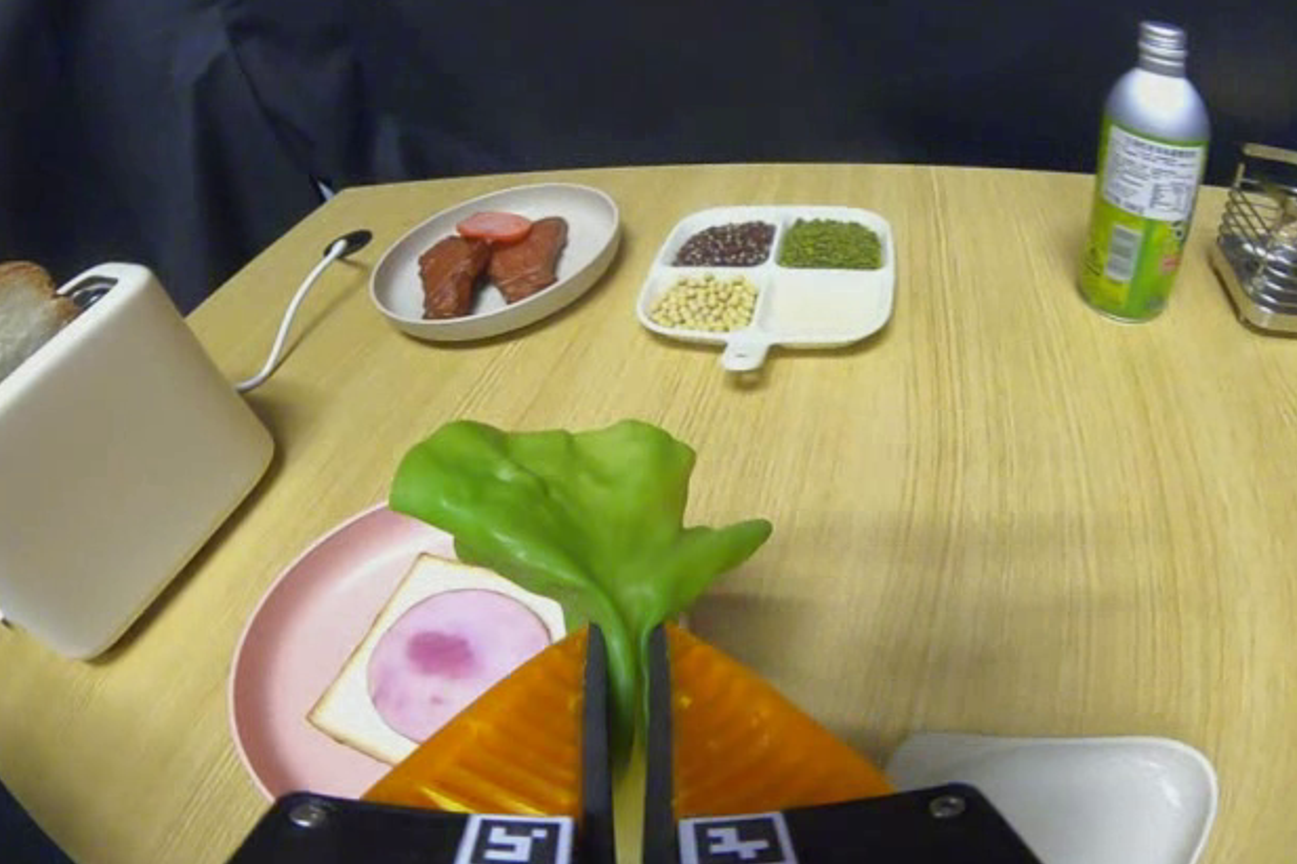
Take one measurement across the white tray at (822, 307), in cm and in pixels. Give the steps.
Actual size ~ 15.9 cm
Edges: (642, 289), (894, 289)
Apparent size = 894 - 642 = 252 px
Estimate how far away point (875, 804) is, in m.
0.065
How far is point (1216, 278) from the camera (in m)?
0.331
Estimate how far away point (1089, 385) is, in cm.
30.4
